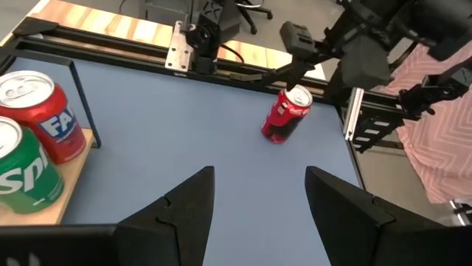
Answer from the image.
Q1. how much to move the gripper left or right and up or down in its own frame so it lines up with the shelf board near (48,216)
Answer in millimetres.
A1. left by 248 mm and down by 141 mm

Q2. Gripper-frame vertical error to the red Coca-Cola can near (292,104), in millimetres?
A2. down by 41 mm

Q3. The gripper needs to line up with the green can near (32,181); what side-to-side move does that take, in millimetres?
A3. left by 226 mm

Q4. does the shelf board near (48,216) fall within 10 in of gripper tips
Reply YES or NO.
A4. NO

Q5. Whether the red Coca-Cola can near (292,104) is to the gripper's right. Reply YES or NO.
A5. YES

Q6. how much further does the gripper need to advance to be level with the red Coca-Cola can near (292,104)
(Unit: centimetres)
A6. 33.0 cm

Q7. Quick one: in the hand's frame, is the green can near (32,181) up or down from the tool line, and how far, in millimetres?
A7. down by 74 mm

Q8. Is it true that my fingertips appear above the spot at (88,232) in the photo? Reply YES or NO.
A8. YES

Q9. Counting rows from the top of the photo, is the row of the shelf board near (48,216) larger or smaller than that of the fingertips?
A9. larger

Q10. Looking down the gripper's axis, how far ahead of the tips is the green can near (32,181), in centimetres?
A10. 11.7 cm

